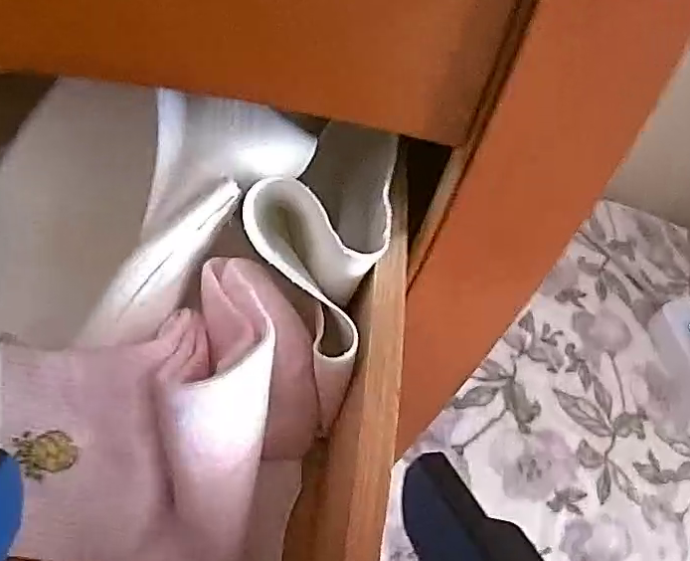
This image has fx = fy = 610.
<question>At what distance from the camera does the spot at (459, 496) appear?</question>
<answer>10 cm.</answer>
<question>At what distance from the camera does the spot at (309, 508) appear?</question>
<answer>21 cm.</answer>
<question>At what distance from the camera does the spot at (406, 24) appear?</question>
<answer>15 cm.</answer>
